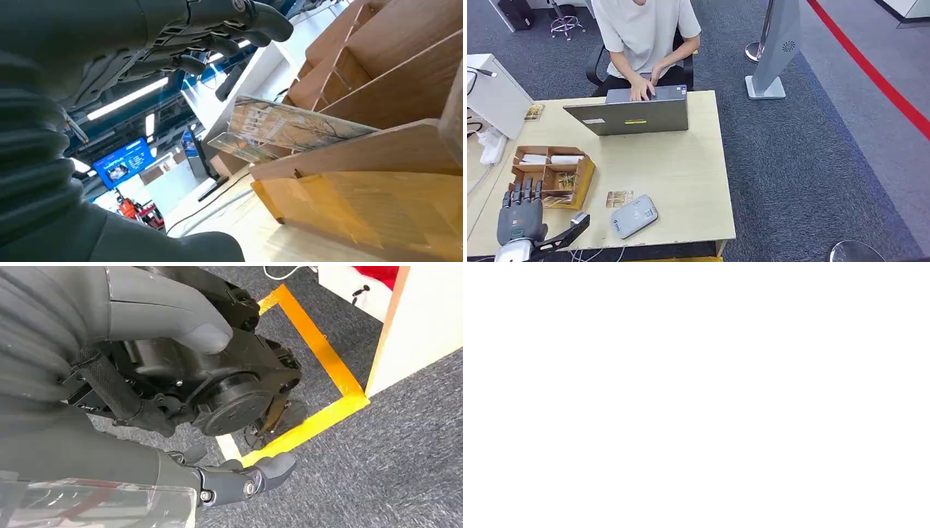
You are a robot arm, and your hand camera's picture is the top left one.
- relative depth the spot at <244, 238> wrt the spot at <274, 150>: 111 mm.
- the spot at <443, 99>–the spot at <244, 238> distance: 255 mm.
- depth reading for the spot at <443, 99>: 94 mm.
